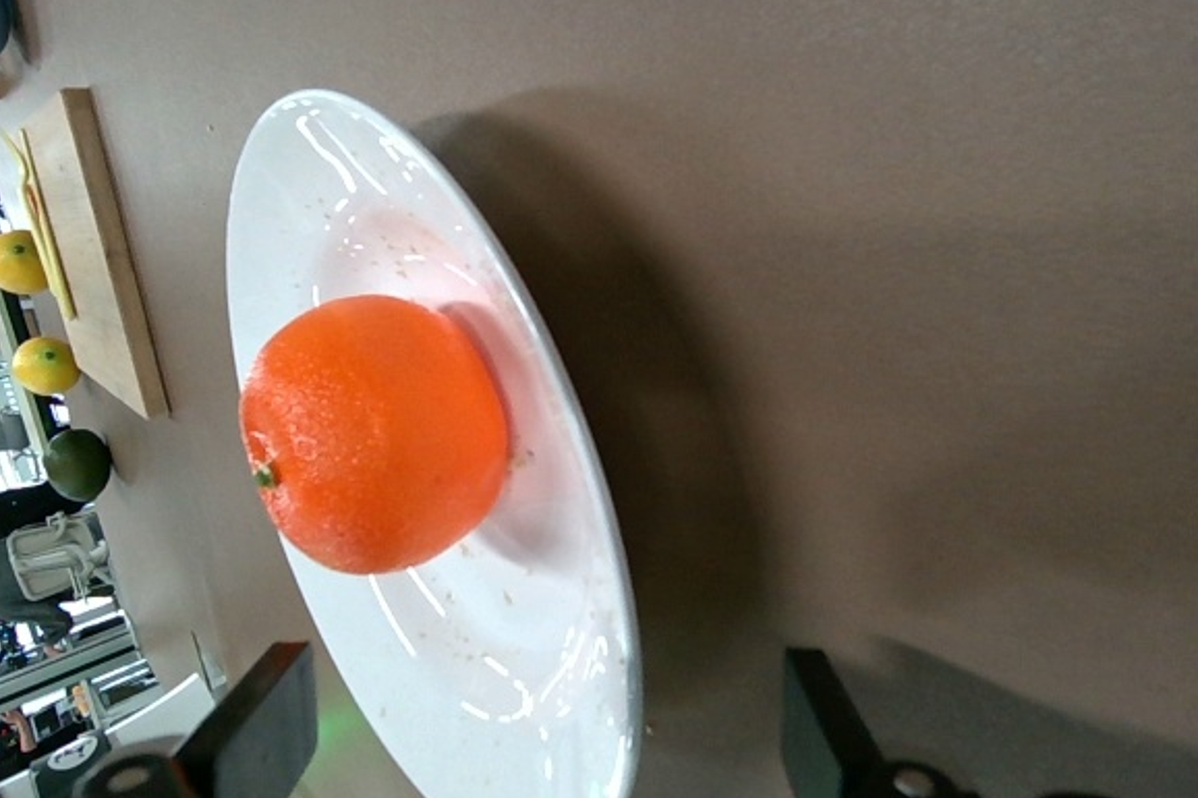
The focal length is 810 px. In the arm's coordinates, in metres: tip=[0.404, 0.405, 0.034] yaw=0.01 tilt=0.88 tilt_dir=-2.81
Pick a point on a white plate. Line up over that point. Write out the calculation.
White plate: at (490, 660)
Where the gripper would land: (691, 586)
Error right in the image ≈ -0.074 m
Error up in the image ≈ -0.061 m
Image right, in the arm's axes = (cos(yaw), sin(yaw)) = (cos(0.01), sin(0.01)) = (1.000, 0.010)
Image up, in the arm's axes = (-sin(yaw), cos(yaw)) = (-0.010, 1.000)
Move = error right * image right + error up * image up = -0.074 * (1.000, 0.010) + (-0.061) * (-0.010, 1.000) = (-0.073, -0.062) m
Goal = tip + move = (0.404, 0.405) + (-0.073, -0.062) = (0.331, 0.343) m
Length of the move = sqrt((-0.073)^2 + (-0.062)^2) = 0.096 m
Lined up before the move (within 0.02 m)? 0.096 >= 0.02, so no
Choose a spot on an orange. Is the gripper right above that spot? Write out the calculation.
Orange: at (369, 403)
Where the gripper would land: (691, 586)
Error right in the image ≈ -0.059 m
Error up in the image ≈ 0.043 m
Image right, in the arm's axes = (cos(yaw), sin(yaw)) = (cos(0.01), sin(0.01)) = (1.000, 0.010)
Image up, in the arm's axes = (-sin(yaw), cos(yaw)) = (-0.010, 1.000)
Move = error right * image right + error up * image up = -0.059 * (1.000, 0.010) + 0.043 * (-0.010, 1.000) = (-0.059, 0.042) m
Goal = tip + move = (0.404, 0.405) + (-0.059, 0.042) = (0.345, 0.447) m
Length of the move = sqrt((-0.059)^2 + 0.042^2) = 0.072 m
Lined up (within 0.02 m)? 0.072 >= 0.02, so no
